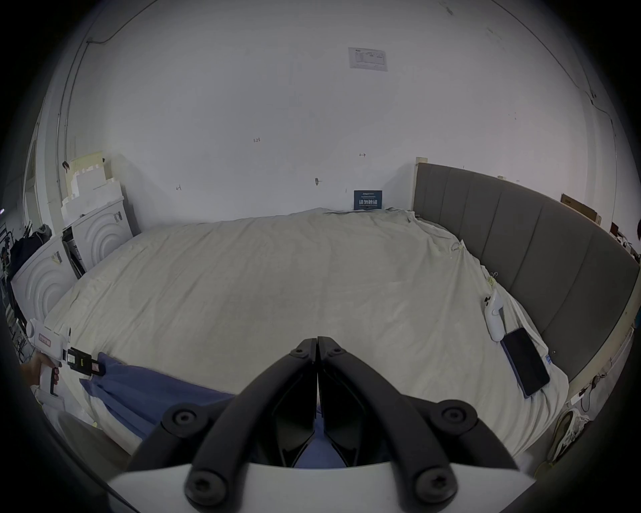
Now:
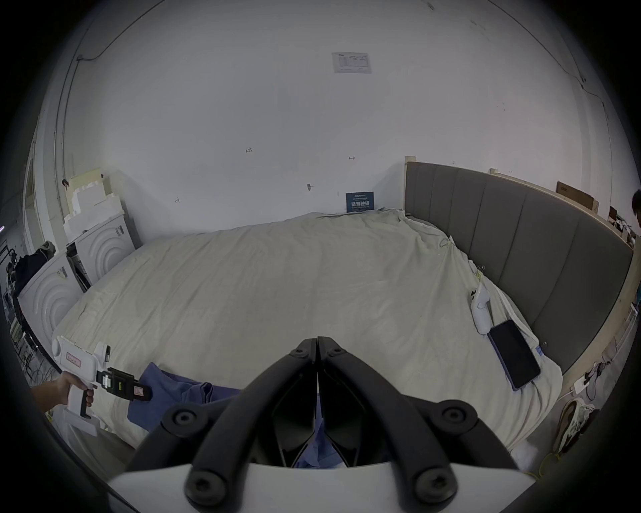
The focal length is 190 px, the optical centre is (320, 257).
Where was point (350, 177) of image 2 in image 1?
[359, 174]
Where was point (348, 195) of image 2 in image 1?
[356, 193]
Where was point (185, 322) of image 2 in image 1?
[182, 317]
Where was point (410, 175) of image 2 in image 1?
[421, 176]
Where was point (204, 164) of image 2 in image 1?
[209, 152]
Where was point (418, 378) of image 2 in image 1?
[436, 386]
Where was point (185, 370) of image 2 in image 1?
[180, 370]
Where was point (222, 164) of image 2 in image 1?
[228, 153]
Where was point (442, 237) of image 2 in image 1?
[453, 240]
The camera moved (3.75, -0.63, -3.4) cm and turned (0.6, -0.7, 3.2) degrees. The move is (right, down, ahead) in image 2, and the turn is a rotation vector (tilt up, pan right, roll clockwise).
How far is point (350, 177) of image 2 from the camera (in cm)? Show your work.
Match in image 1: (359, 174)
Lens distortion: small
Corrected for the turn = (359, 174) rotated by (-0.6, 0.7, -3.2) degrees = (357, 174)
Shift in x = 357 - 350 = 7 px, too small to triangulate
Depth ~ 108.8 cm
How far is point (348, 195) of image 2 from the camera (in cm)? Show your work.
Match in image 1: (356, 193)
Lens distortion: small
Corrected for the turn = (356, 193) rotated by (-0.6, 0.7, -3.2) degrees = (355, 193)
Shift in x = 355 - 348 = 7 px, too small to triangulate
Depth ~ 114.2 cm
